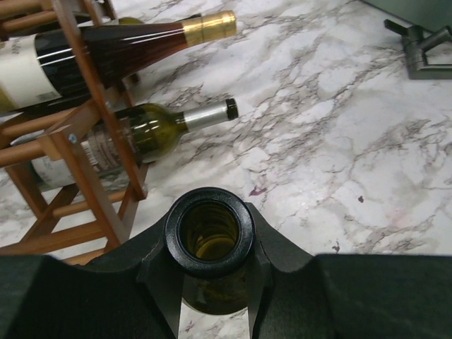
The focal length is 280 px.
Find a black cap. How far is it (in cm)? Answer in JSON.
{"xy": [233, 112], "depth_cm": 35.7}
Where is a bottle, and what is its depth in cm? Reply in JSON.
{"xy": [39, 72], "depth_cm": 29.2}
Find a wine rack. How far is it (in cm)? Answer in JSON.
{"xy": [65, 127], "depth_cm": 20.0}
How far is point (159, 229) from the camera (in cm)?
10.2
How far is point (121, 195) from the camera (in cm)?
32.7
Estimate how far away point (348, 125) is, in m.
0.429
